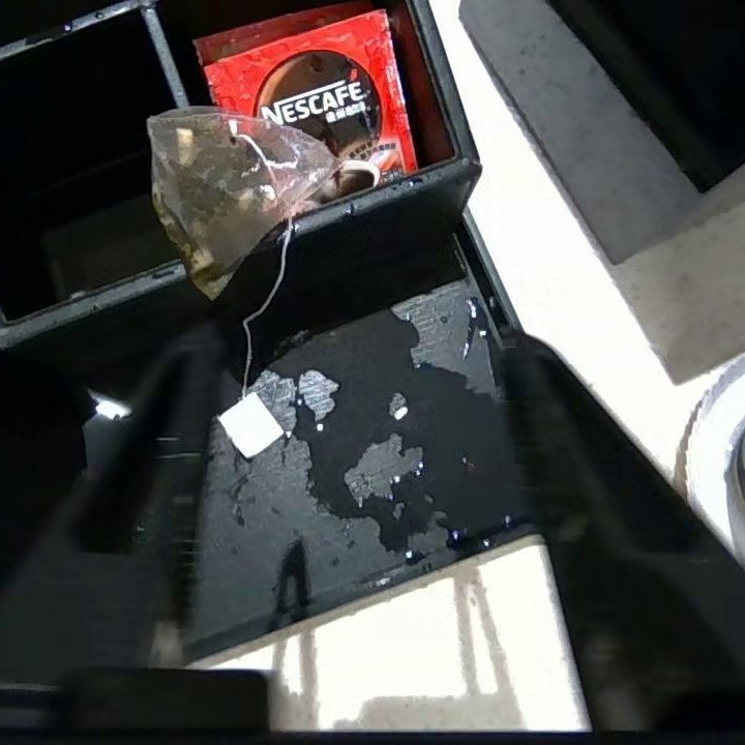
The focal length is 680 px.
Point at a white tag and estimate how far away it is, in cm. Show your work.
Pixel: (252, 426)
Opposite edges: (234, 405), (266, 447)
Size in the image = √((266 − 234)² + (447 − 405)²) = 53 px
True size ≈ 2.1 cm
Depth = focal length × true size / size in the image = 680 × 2.1 / 53 = 26.9 cm
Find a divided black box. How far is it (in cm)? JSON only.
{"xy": [54, 310], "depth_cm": 20.9}
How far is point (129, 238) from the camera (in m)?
0.27
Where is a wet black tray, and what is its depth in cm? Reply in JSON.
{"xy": [364, 579], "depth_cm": 24.8}
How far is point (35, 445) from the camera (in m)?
0.24
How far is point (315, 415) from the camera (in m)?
0.26
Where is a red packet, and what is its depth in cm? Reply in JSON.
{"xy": [330, 98], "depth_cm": 23.1}
